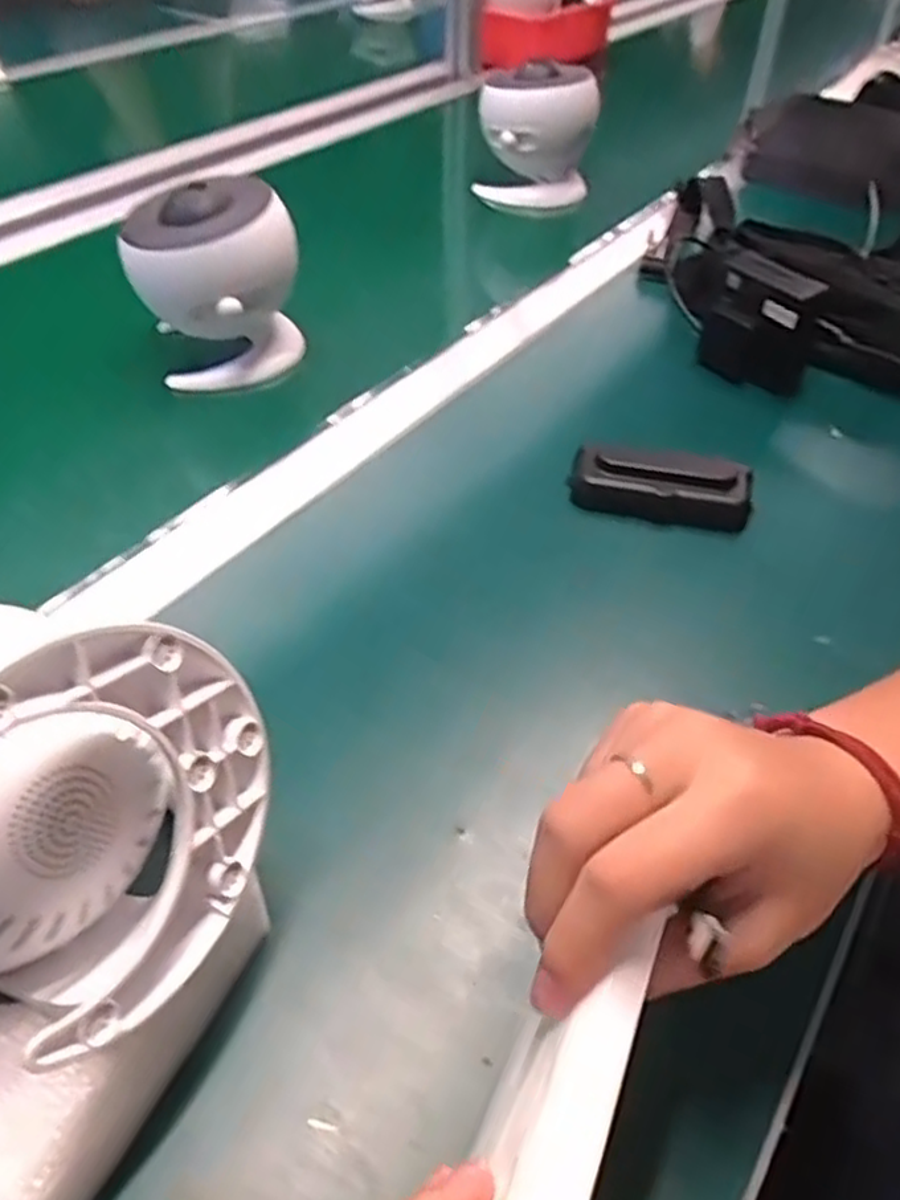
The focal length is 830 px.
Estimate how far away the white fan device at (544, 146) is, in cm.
83.9
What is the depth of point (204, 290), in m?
0.536
